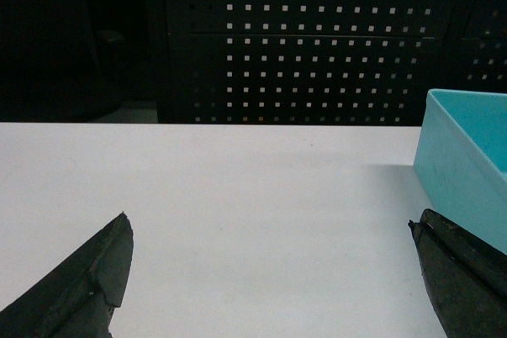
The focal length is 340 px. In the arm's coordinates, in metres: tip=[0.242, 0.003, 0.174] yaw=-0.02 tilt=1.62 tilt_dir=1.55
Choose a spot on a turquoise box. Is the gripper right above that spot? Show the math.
Turquoise box: pixel (465, 160)
Going straight down, the gripper lands: below the image
Error right in the image ≈ 0.199 m
Error up in the image ≈ 0.198 m
Image right, in the arm's axes = (cos(yaw), sin(yaw)) = (cos(-0.02), sin(-0.02)) = (1.000, -0.020)
Image up, in the arm's axes = (-sin(yaw), cos(yaw)) = (0.020, 1.000)
Move = error right × image right + error up × image up = 0.199 × (1.000, -0.020) + 0.198 × (0.020, 1.000) = (0.203, 0.194) m
New position = tip + move = (0.242, 0.003) + (0.203, 0.194) = (0.445, 0.197) m
Distance to move = √(0.203² + 0.194²) = 0.281 m
Lined up (within 0.02 m)? 0.281 ≥ 0.02, so no
